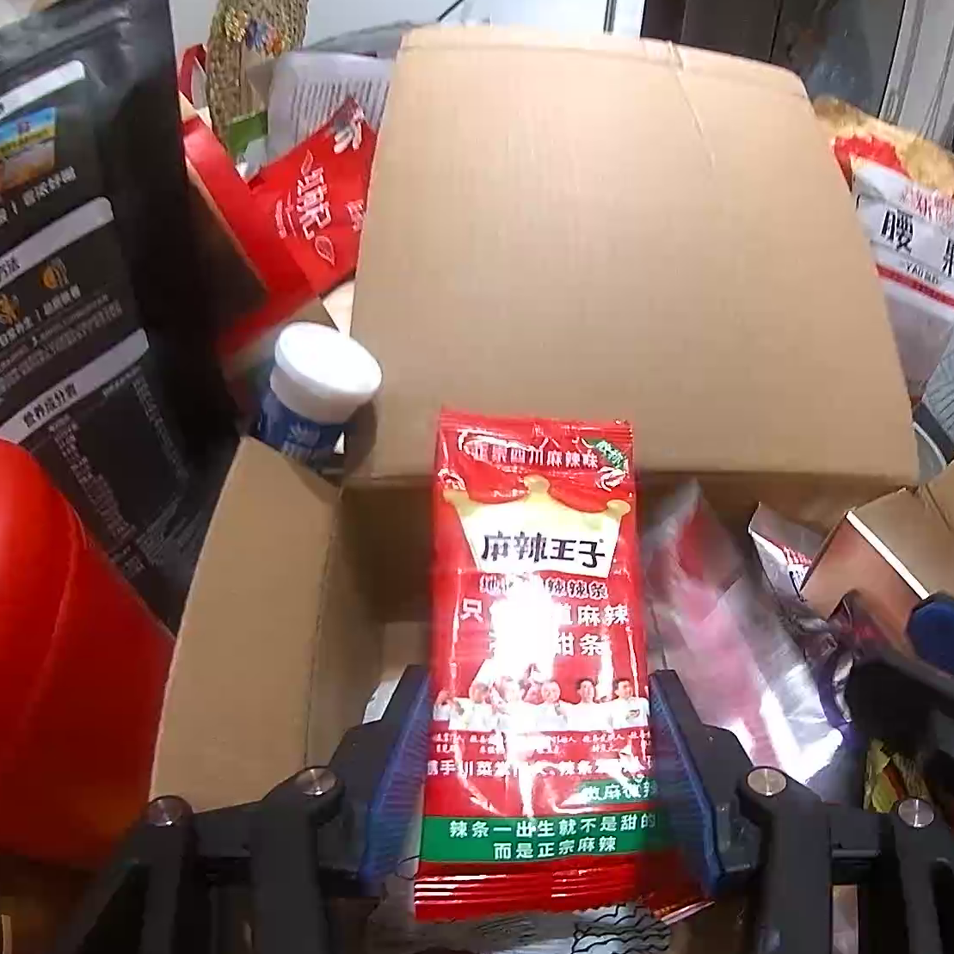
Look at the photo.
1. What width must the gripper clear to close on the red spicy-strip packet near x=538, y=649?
~4.9 centimeters
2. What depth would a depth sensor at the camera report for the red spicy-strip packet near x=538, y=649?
~11.8 centimeters
